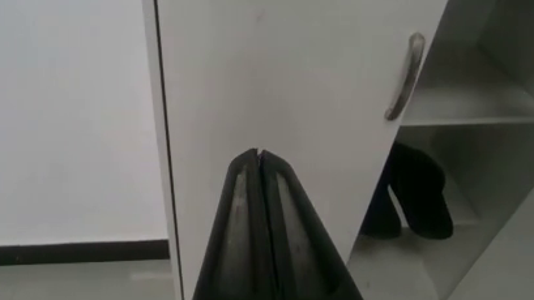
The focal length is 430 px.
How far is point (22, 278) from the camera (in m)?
1.098
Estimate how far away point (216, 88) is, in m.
0.425
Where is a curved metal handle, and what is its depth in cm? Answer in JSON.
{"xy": [415, 41], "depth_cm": 41.1}
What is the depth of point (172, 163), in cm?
49.2
